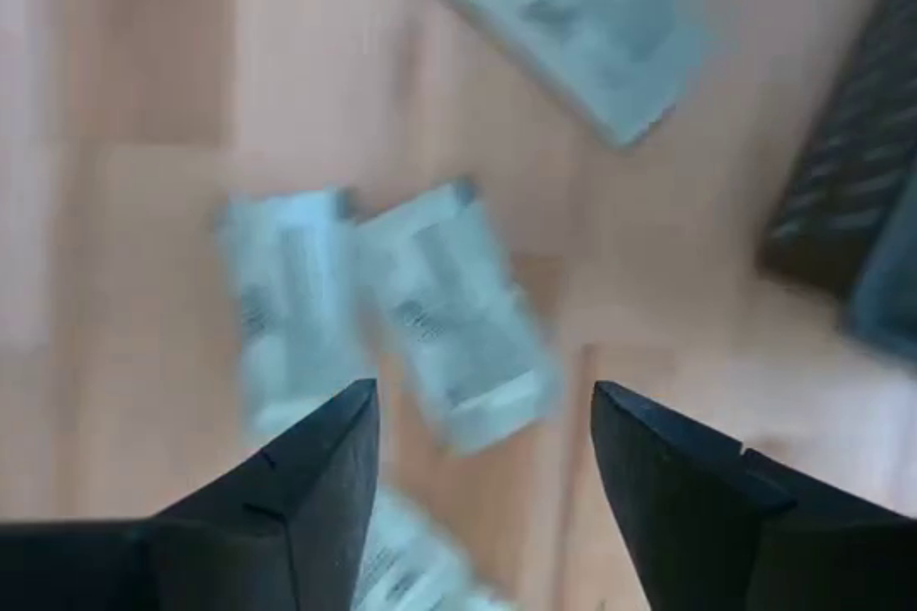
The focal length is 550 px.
Measured from the fingertips, the bin near (882, 153) is 8.4 cm away.
